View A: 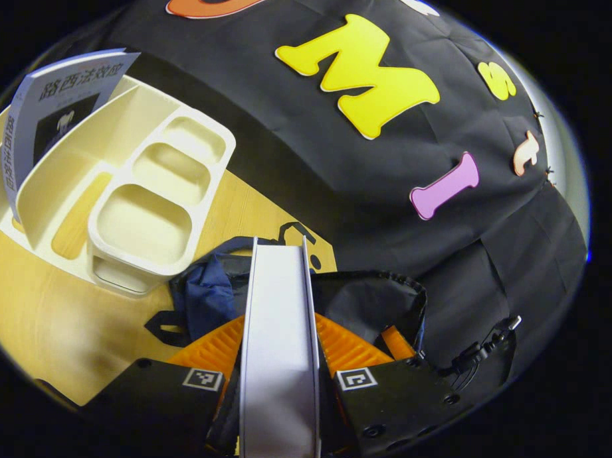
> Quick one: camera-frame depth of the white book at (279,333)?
10.7 cm
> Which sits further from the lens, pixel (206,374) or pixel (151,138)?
pixel (151,138)
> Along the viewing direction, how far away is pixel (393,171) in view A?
53.1 cm
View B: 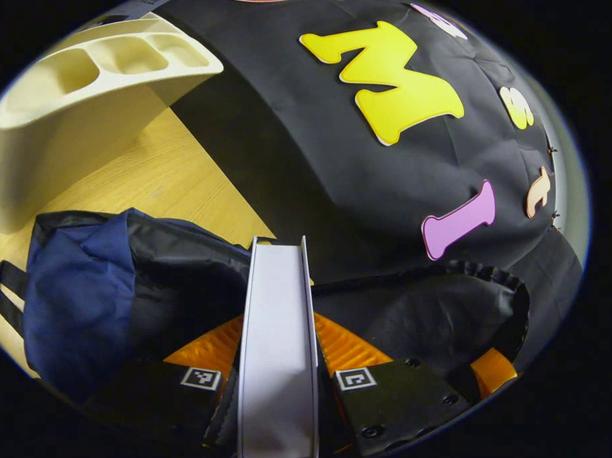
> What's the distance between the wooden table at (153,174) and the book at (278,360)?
30.0 cm
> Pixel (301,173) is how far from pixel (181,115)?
30.8 cm
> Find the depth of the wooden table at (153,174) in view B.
23.3 cm
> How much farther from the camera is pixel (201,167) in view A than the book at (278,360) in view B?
12.3 cm
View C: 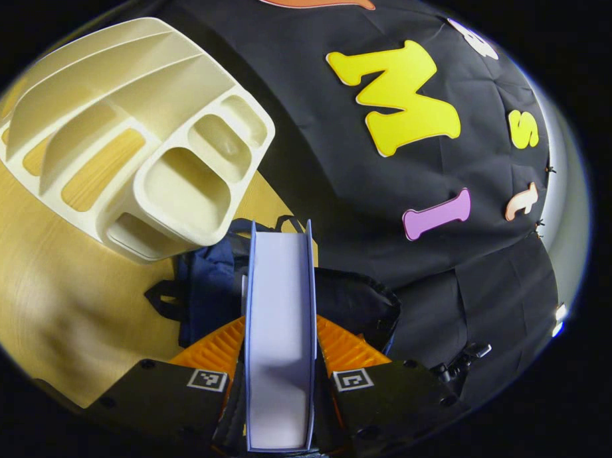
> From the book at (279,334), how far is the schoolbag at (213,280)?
22.2 cm
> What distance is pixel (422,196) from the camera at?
58.8 cm
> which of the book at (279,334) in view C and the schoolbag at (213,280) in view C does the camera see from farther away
the schoolbag
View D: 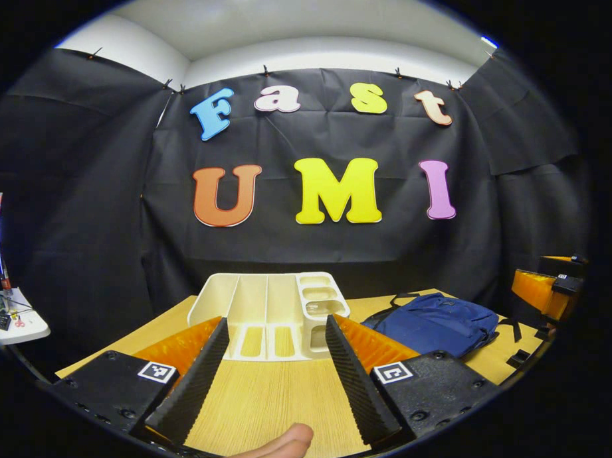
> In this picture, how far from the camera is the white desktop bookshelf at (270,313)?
55.1 cm
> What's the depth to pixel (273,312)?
55.3 cm
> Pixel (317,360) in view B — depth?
8.7 cm
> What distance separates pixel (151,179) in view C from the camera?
13.1 cm
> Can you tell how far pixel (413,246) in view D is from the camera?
77.5 cm
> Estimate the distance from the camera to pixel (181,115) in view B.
33.0 cm
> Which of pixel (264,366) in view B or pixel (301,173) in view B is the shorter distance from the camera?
pixel (264,366) in view B
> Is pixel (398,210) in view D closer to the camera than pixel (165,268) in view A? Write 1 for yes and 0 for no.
0
